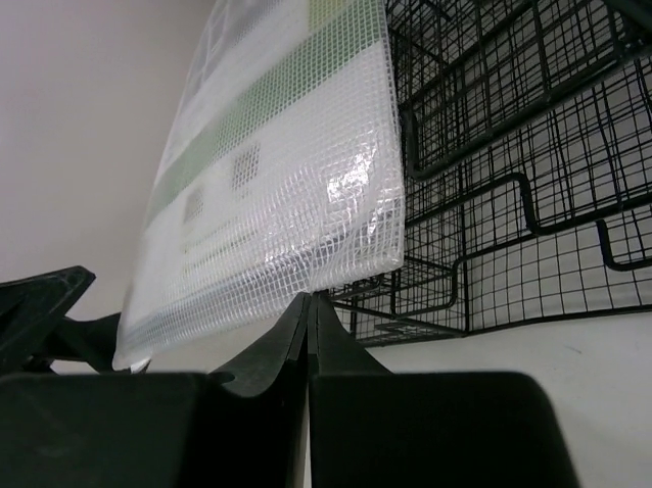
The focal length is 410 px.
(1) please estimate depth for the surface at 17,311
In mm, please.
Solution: Roughly 224 millimetres.
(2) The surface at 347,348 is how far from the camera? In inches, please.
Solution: Roughly 3.5 inches.
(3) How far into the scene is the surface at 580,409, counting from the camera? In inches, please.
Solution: About 9.9 inches.
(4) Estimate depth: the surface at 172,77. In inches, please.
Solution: Depth: 20.8 inches.
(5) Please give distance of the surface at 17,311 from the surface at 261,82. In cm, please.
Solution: About 18.6 centimetres.
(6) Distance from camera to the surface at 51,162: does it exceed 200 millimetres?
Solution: Yes.
